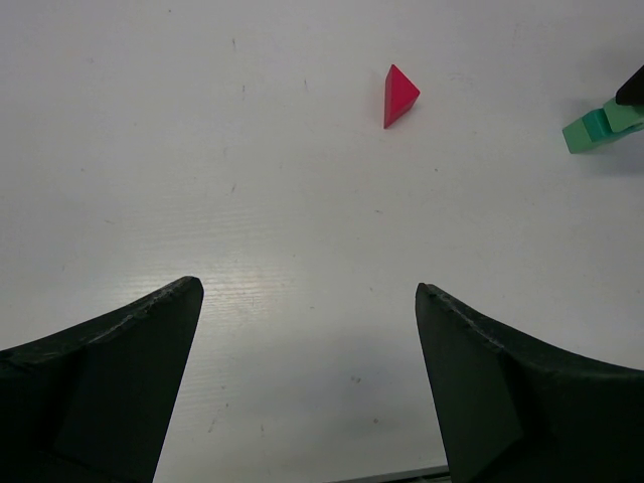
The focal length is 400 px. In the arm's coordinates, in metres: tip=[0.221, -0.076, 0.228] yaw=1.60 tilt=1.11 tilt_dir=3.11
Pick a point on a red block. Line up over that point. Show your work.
Red block: pixel (400, 93)
Going straight down, the gripper lands at: (285, 316)
Offset right in the picture ≈ 0.106 m
Offset up in the picture ≈ 0.215 m
Picture right, in the arm's axes = (cos(yaw), sin(yaw)) = (cos(1.60), sin(1.60)) = (-0.029, 1.000)
Picture up, in the arm's axes = (-sin(yaw), cos(yaw)) = (-1.000, -0.029)
Move = offset right · picture right + offset up · picture up = 0.106 · (-0.029, 1.000) + 0.215 · (-1.000, -0.029) = (-0.218, 0.100) m
New position = tip + move = (0.221, -0.076) + (-0.218, 0.100) = (0.003, 0.024) m
Distance to move = √((-0.218)² + 0.100²) = 0.240 m
Lined up to begin with (within 0.02 m)? 0.240 ≥ 0.02, so no
